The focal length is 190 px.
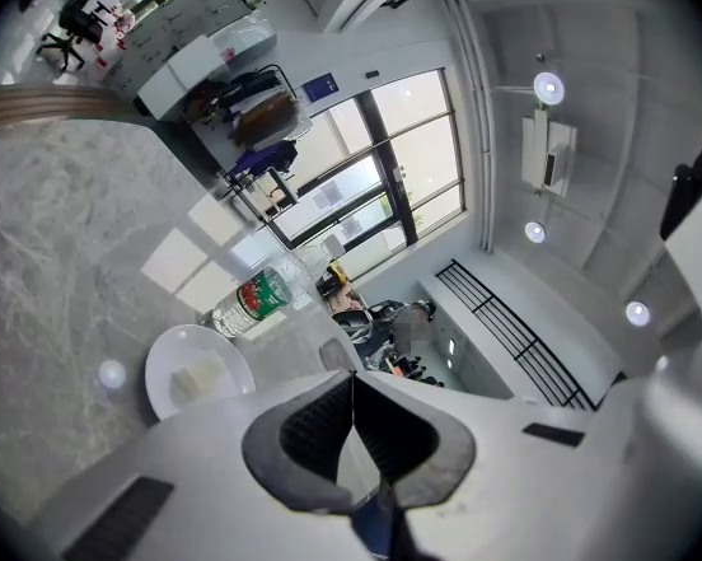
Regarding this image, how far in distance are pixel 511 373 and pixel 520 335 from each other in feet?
3.22

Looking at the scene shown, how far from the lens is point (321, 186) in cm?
340.7

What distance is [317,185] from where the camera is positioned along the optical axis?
3.33 m

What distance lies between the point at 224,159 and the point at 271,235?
154.2cm

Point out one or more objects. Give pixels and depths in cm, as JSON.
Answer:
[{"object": "plate", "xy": [197, 374], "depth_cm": 20.6}]

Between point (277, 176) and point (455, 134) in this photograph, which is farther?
point (455, 134)

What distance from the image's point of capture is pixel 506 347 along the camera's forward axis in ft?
12.14

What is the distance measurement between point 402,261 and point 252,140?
13.618 feet

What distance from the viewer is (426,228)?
4.96 m

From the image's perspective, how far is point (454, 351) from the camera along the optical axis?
18.786 feet

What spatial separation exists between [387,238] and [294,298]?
464.1cm

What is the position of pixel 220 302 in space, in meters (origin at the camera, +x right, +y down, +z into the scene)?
(-0.223, 0.038, 0.292)

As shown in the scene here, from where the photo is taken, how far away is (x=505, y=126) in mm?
2867

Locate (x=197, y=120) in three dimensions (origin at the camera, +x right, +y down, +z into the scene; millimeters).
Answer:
(-1965, -2042, 1601)

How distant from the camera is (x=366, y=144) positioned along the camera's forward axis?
3199 mm

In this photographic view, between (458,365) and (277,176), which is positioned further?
(458,365)

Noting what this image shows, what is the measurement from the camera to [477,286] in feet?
16.07
